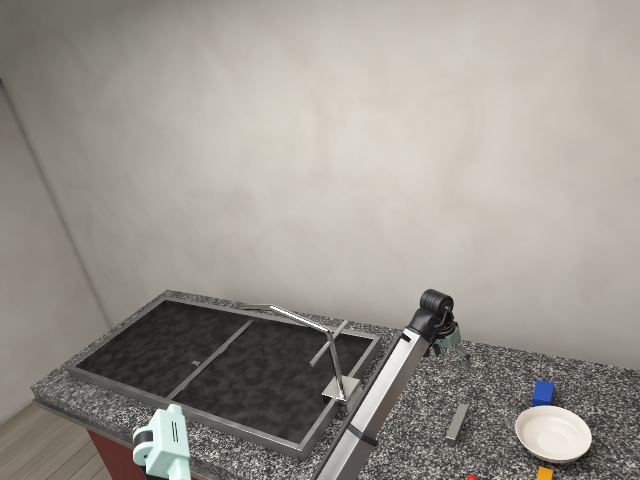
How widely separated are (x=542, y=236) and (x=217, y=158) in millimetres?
1661

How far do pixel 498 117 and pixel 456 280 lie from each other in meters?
0.764

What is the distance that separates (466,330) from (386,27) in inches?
55.05

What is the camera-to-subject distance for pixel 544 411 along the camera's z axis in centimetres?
151.3

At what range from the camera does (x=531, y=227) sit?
6.439 ft

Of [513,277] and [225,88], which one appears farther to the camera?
[225,88]

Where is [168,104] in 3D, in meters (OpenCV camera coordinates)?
(-0.821, -0.734, 2.676)

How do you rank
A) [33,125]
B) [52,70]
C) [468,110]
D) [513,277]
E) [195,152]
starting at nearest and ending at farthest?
[468,110] → [513,277] → [195,152] → [52,70] → [33,125]

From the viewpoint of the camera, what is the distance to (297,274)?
276.6 centimetres

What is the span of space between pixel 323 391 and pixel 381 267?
0.850 m

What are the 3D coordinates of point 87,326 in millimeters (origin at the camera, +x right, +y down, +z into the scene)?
(-1899, 706, 4034)

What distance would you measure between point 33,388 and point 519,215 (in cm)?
223.4

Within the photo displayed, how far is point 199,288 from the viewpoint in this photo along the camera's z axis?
10.852 ft

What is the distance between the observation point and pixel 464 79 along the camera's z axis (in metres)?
1.837

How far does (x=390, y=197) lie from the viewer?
7.319ft

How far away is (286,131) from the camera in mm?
2358

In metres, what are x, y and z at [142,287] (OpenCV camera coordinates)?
(-1.320, 0.353, 3.673)

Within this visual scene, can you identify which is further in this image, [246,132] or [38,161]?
[38,161]

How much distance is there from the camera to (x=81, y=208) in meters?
3.606

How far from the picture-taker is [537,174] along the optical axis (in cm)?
185.8

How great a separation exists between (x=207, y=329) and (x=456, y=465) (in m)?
1.326

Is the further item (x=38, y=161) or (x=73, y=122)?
(x=38, y=161)

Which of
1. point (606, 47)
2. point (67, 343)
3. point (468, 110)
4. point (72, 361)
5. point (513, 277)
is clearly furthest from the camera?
point (67, 343)
